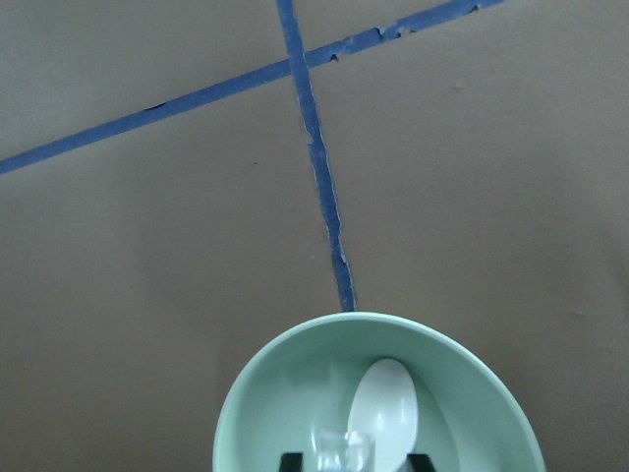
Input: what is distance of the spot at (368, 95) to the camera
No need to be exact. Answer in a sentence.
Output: I'd estimate 248 mm.
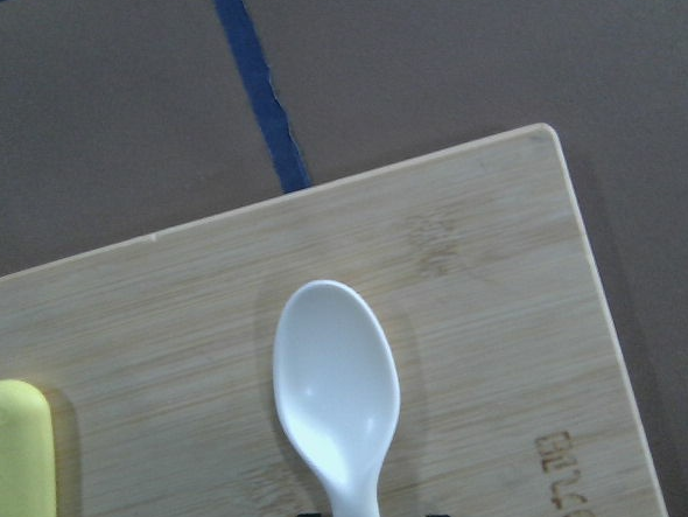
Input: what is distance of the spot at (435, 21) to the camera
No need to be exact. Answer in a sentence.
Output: I'd estimate 169 mm.
